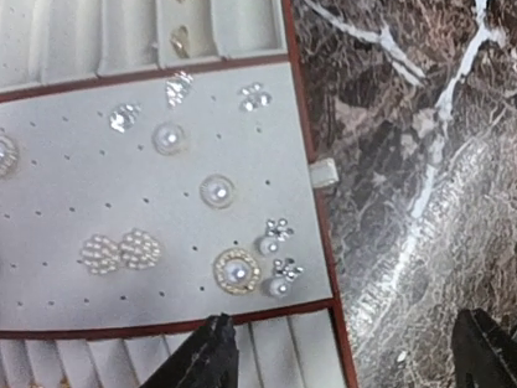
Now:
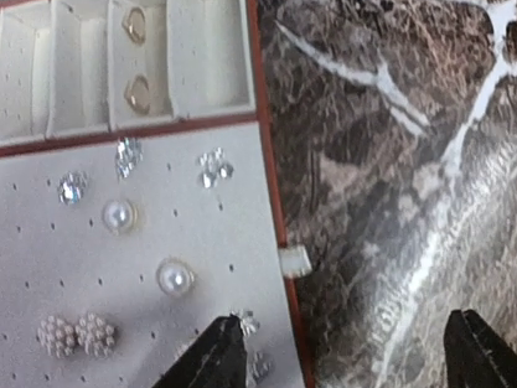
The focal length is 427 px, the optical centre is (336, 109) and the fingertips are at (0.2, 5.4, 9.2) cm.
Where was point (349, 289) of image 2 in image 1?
[361, 214]
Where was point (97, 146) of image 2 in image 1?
[147, 81]
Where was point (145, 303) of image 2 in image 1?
[189, 217]
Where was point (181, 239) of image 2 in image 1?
[224, 159]
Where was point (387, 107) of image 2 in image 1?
[389, 61]
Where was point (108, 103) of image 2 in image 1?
[155, 47]
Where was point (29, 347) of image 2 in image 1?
[69, 271]
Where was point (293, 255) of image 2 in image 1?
[322, 166]
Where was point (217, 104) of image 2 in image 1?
[254, 48]
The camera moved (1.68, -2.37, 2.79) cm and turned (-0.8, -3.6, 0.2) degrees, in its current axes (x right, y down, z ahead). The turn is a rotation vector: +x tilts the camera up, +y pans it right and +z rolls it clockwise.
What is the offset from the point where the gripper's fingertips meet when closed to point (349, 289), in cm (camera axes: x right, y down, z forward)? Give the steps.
In image 1: (361, 214)
Lens distortion: too large to triangulate
Depth: about 14.4 cm
Right of the camera: about 0.4 cm
Down from the camera: about 6.5 cm
From the fingertips = (right, down, depth) - fingertips = (0.4, 6.5, 14.4) - (0.2, 5.4, 9.2) = (0.2, 1.1, 5.2) cm
Between the fingers? no
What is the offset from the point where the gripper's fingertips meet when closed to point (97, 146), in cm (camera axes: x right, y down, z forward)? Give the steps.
In image 1: (147, 81)
Lens distortion: too large to triangulate
Depth: about 12.1 cm
Right of the camera: about -7.6 cm
Down from the camera: about 1.2 cm
From the fingertips = (right, down, depth) - fingertips = (-7.6, 1.2, 12.1) - (0.2, 5.4, 9.2) = (-7.8, -4.2, 2.9) cm
Between the fingers? no
